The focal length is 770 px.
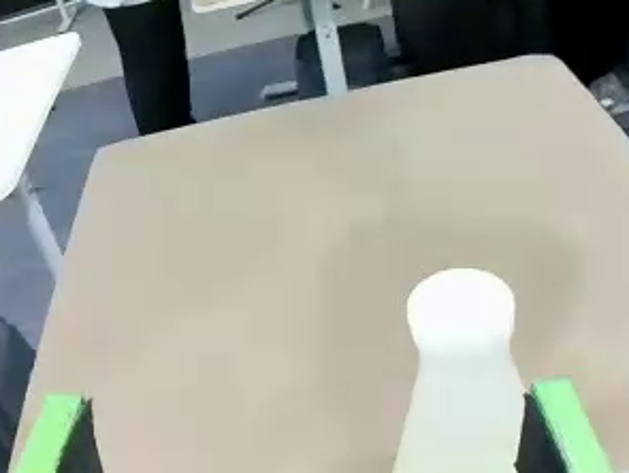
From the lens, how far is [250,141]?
35.44 inches

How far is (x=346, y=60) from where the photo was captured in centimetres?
223.8

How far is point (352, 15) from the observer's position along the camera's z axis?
2861mm

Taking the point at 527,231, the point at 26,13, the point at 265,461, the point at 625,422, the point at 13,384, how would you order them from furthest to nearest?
the point at 26,13 → the point at 13,384 → the point at 527,231 → the point at 265,461 → the point at 625,422

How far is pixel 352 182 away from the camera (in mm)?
786

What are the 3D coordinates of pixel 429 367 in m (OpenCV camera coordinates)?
(0.056, 0.064, 0.368)

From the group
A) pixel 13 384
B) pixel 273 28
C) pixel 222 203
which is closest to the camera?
pixel 222 203

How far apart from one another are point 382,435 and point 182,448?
0.146m

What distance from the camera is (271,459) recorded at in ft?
1.719

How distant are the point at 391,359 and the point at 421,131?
0.336 m

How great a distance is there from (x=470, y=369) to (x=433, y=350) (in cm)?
2.0

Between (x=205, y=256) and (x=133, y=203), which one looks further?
(x=133, y=203)

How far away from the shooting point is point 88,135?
3150 millimetres

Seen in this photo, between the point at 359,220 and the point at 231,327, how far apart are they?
168mm

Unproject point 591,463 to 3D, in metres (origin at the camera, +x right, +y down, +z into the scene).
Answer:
(0.044, 0.037, 0.115)

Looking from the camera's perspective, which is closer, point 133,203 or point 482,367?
point 482,367

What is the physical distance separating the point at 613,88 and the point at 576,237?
183.1cm

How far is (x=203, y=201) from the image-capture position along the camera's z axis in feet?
2.668

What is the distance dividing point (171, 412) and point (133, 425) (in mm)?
32

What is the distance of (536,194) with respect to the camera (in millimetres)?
708

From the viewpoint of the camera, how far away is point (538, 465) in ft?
0.428

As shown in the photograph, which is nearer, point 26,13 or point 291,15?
point 291,15

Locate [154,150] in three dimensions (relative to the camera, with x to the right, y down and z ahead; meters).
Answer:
(-0.198, -0.106, 0.934)
